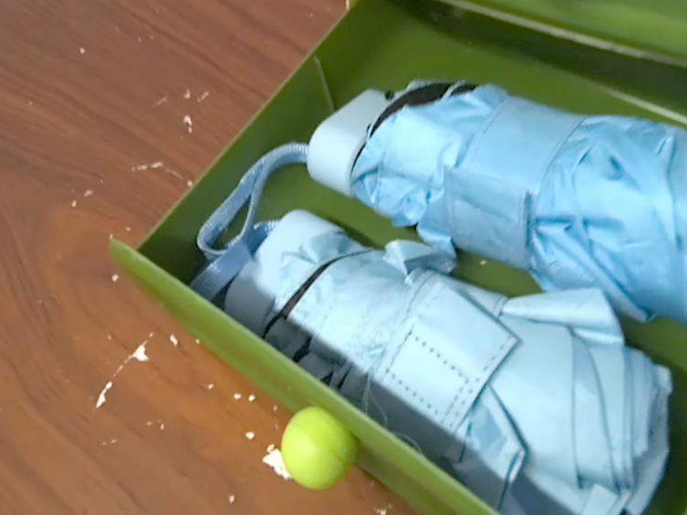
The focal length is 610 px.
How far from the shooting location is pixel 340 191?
0.253m

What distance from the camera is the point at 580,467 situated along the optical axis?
0.163 metres

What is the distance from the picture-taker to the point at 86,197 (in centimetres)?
32.7

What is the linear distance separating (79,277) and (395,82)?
0.580 feet

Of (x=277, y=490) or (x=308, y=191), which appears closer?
(x=277, y=490)

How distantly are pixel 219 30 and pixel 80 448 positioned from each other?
0.236m

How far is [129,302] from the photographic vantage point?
0.944 ft

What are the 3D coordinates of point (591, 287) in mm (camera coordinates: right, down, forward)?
(78, 9, 190)

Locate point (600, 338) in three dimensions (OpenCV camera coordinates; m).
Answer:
(0.079, 0.023, 0.186)

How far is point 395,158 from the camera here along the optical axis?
0.228 meters

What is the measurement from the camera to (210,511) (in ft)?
0.757

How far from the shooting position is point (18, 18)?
0.428m

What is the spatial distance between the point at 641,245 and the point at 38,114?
337mm

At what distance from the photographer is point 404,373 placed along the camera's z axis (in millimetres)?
185

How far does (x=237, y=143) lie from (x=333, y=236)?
0.056m

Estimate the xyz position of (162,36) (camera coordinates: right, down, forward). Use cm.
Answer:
(-11.0, -12.5, 38.3)

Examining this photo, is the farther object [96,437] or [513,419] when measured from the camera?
[96,437]

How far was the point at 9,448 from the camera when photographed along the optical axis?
26.3cm

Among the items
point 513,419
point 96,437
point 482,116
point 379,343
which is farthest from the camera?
point 96,437

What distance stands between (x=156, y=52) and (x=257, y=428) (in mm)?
237

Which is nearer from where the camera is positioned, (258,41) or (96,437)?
(96,437)

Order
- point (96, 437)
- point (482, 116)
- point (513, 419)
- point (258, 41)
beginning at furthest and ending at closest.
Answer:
point (258, 41)
point (96, 437)
point (482, 116)
point (513, 419)

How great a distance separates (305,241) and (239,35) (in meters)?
0.189
